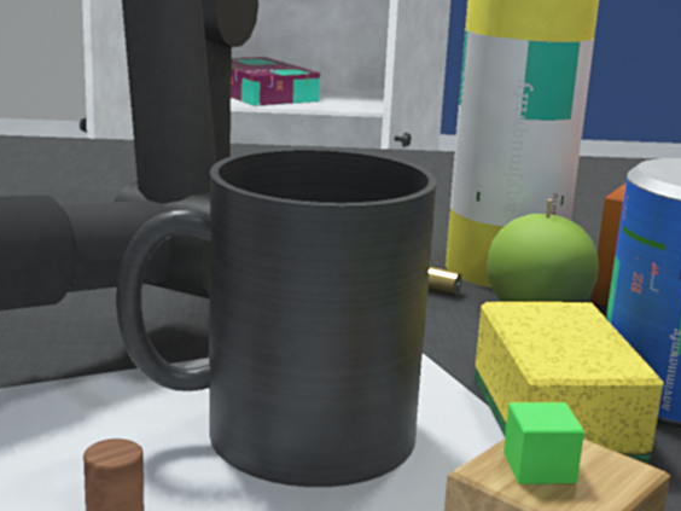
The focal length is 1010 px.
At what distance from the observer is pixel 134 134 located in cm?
50.1

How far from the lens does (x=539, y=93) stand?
0.57 metres

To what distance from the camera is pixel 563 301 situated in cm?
54.6

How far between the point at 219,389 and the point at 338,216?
9.4 centimetres

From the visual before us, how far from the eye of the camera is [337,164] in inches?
17.25

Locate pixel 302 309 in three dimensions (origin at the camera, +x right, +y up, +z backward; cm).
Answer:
(-1.4, -2.0, -36.8)

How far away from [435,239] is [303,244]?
1.150 ft

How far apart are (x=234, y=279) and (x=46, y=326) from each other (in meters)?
0.19

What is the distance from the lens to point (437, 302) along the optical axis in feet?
1.93

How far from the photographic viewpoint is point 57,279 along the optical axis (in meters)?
0.44

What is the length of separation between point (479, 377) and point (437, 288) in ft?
0.40

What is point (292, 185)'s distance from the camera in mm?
439

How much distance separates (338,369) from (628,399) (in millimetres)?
122

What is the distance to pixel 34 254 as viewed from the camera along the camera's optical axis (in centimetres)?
42.7

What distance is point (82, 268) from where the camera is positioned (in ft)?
1.48

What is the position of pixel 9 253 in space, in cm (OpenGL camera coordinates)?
(-13.7, 0.1, -42.0)

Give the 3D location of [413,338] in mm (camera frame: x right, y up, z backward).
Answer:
(29, -33, -395)

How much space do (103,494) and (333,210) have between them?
127mm
